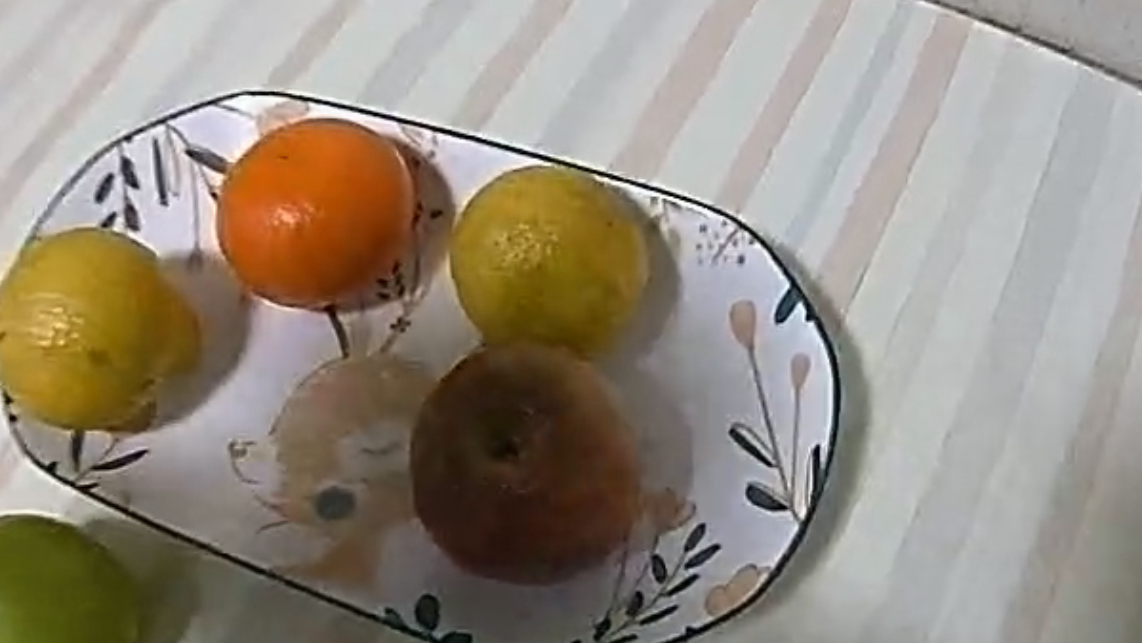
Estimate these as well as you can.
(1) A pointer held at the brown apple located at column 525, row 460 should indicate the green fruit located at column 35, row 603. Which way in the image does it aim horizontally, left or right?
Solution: left
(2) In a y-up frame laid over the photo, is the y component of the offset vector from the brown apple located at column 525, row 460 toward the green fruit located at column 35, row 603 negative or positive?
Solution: negative
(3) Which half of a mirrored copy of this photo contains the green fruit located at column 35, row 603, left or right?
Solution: right
